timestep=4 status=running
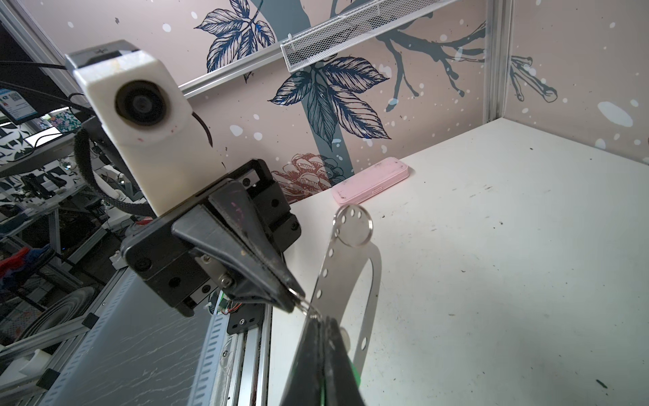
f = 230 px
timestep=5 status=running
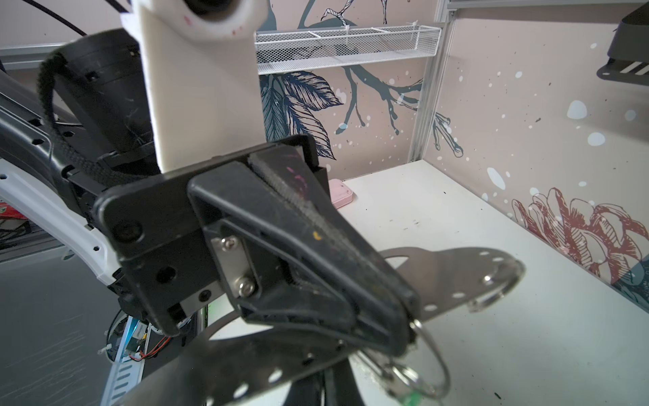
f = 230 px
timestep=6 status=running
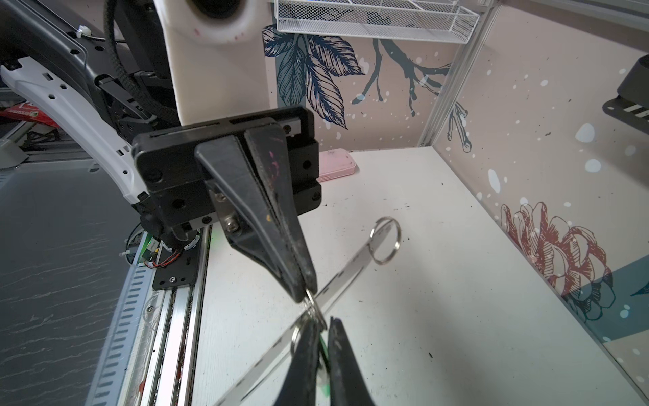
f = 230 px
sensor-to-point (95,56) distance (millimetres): 221
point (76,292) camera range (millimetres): 404
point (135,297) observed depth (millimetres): 407
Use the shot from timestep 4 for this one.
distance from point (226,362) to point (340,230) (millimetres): 402
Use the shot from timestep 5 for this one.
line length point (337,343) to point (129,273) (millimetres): 78
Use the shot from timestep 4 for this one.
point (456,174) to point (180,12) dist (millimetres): 731
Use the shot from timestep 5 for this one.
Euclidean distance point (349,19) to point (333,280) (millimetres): 659
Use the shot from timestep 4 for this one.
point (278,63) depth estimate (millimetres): 588
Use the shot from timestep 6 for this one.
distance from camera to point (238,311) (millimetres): 410
